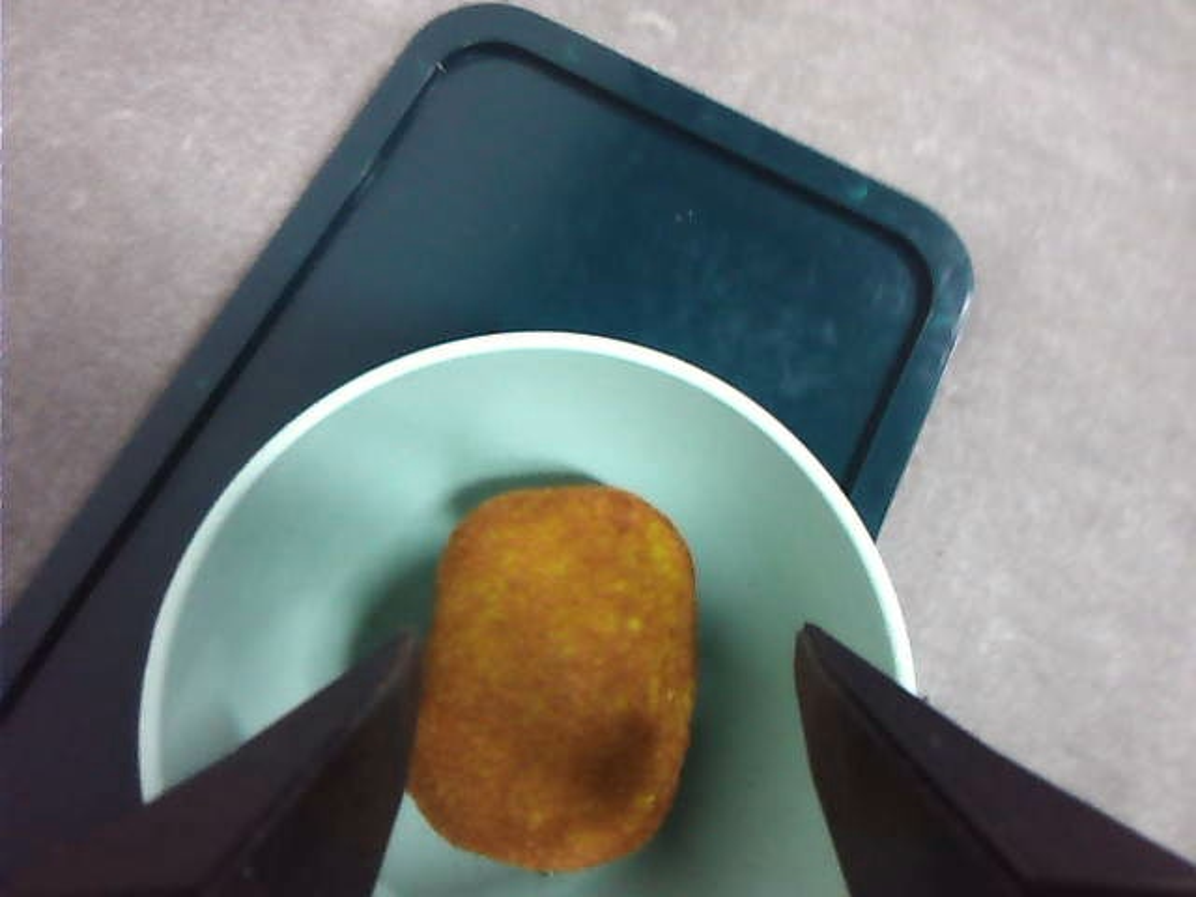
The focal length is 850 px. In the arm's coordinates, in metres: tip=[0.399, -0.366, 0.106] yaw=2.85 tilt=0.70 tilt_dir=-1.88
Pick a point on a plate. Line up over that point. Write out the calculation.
Plate: pixel (748, 542)
Going straight down, the gripper lands at: (615, 669)
Gap right in the picture: about 0.026 m
Gap up in the picture: about 0.025 m
Picture right, in the arm's axes = (cos(yaw), sin(yaw)) = (cos(2.85), sin(2.85)) = (-0.958, 0.287)
Picture up, in the arm's axes = (-sin(yaw), cos(yaw)) = (-0.287, -0.958)
Move = gap right * picture right + gap up * picture up = 0.026 * (-0.958, 0.287) + 0.025 * (-0.287, -0.958) = (-0.032, -0.016) m
New position = tip + move = (0.399, -0.366) + (-0.032, -0.016) = (0.367, -0.382) m
Distance to move = sqrt((-0.032)^2 + (-0.016)^2) = 0.036 m
Lined up to begin with (within 0.02 m)? 0.036 >= 0.02, so no
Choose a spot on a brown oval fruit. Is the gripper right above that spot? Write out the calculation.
Brown oval fruit: pixel (555, 697)
Going straight down, the gripper lands at: (615, 669)
Gap right in the picture: about -0.010 m
Gap up in the picture: about -0.005 m
Picture right, in the arm's axes = (cos(yaw), sin(yaw)) = (cos(2.85), sin(2.85)) = (-0.958, 0.287)
Picture up, in the arm's axes = (-sin(yaw), cos(yaw)) = (-0.287, -0.958)
Move = gap right * picture right + gap up * picture up = -0.010 * (-0.958, 0.287) + (-0.005) * (-0.287, -0.958) = (0.011, 0.002) m
New position = tip + move = (0.399, -0.366) + (0.011, 0.002) = (0.410, -0.364) m
Distance to move = sqrt(0.011^2 + 0.002^2) = 0.011 m
Lined up (within 0.02 m)? 0.011 < 0.02, so yes
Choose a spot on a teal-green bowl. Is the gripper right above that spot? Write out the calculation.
Teal-green bowl: pixel (283, 582)
Going straight down, the gripper lands at: (615, 669)
Gap right in the picture: about -0.061 m
Gap up in the picture: about 0.016 m
Picture right, in the arm's axes = (cos(yaw), sin(yaw)) = (cos(2.85), sin(2.85)) = (-0.958, 0.287)
Picture up, in the arm's axes = (-sin(yaw), cos(yaw)) = (-0.287, -0.958)
Move = gap right * picture right + gap up * picture up = -0.061 * (-0.958, 0.287) + 0.016 * (-0.287, -0.958) = (0.054, -0.033) m
New position = tip + move = (0.399, -0.366) + (0.054, -0.033) = (0.453, -0.399) m
Distance to move = sqrt(0.054^2 + (-0.033)^2) = 0.063 m
Lined up (within 0.02 m)? 0.063 >= 0.02, so no
